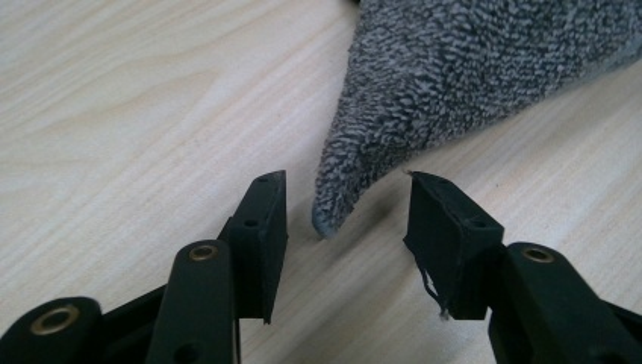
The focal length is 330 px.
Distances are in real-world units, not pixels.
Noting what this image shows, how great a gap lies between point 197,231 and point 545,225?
121mm

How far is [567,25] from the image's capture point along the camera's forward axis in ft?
0.372

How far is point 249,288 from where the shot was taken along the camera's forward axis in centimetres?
7.2

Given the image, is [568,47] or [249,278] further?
[568,47]

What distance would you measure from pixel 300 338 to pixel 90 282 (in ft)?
0.236

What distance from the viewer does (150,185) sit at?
0.119 m

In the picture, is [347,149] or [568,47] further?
[568,47]

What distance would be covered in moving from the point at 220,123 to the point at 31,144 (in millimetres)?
72

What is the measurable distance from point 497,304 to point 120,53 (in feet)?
0.531

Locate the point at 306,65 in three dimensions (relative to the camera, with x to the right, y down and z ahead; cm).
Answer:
(-0.6, -4.8, 13.6)

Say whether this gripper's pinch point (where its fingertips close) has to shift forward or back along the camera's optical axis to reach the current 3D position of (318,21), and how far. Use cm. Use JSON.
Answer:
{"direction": "forward", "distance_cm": 3.0}

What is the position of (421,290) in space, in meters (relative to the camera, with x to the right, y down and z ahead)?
(0.033, 0.035, 0.107)

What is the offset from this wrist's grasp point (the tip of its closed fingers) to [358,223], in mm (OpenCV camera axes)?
(3, 7, 1)

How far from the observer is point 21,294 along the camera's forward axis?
4.20 inches

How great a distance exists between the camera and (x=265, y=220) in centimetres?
7.1

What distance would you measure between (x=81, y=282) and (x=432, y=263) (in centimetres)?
11.1

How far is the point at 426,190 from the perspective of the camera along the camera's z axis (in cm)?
8.4

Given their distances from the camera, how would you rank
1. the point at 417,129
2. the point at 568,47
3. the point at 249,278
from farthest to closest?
the point at 568,47, the point at 417,129, the point at 249,278

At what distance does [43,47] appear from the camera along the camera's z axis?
139mm

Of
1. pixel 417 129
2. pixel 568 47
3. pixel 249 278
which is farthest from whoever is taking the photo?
pixel 568 47

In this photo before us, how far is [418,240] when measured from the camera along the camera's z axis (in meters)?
0.089

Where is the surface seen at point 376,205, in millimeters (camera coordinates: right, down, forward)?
(19, 8, 116)

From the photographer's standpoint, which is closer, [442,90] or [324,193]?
[324,193]

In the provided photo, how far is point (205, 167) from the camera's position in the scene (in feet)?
0.398

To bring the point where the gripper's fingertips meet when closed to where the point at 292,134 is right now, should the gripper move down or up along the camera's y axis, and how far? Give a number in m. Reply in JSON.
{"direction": "up", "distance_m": 0.026}

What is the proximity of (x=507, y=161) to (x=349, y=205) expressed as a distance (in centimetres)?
7.1

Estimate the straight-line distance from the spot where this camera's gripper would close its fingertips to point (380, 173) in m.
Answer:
0.020
